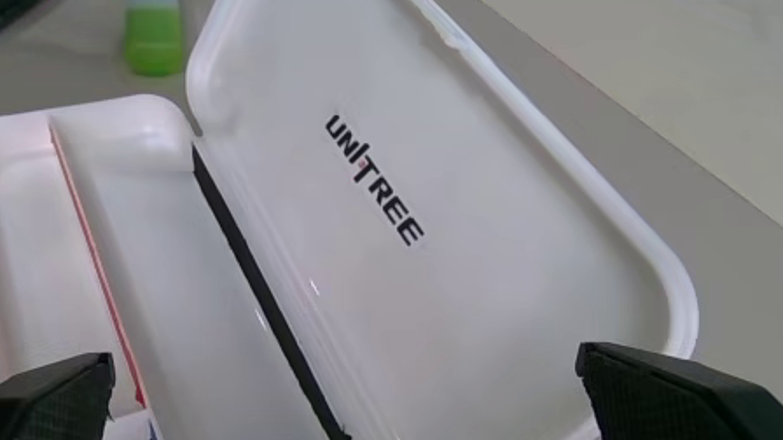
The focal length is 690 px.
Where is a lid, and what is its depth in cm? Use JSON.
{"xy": [441, 248], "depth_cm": 17.0}
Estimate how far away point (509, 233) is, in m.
0.155
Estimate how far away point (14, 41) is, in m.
0.321
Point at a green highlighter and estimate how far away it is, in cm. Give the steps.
Position in the image: (154, 30)
Edges: (126, 10), (179, 10)
Size in pixels = 179 - 126 = 53 px
True size ~ 2.4 cm
Depth = focal length * true size / size in pixels = 690 * 2.4 / 53 = 31.2 cm
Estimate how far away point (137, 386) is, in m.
0.194
